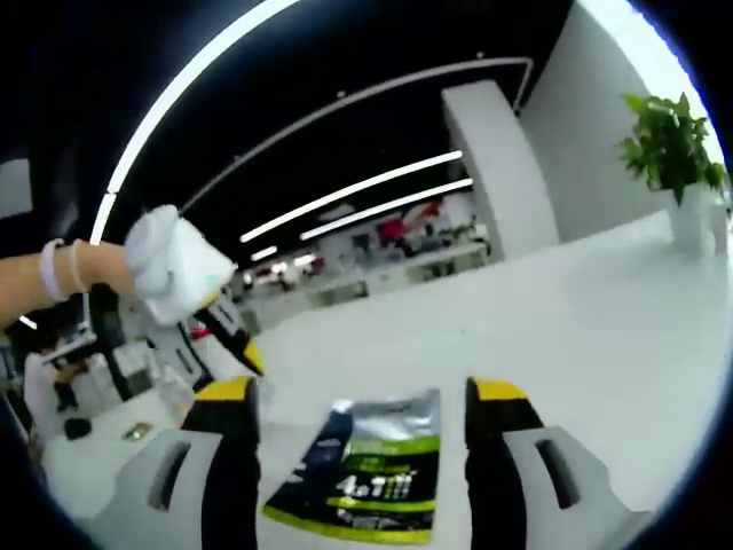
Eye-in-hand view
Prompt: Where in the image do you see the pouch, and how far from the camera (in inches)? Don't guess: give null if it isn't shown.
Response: (371, 464), 6 in

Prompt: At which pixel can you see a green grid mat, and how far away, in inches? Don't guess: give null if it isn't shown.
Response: null

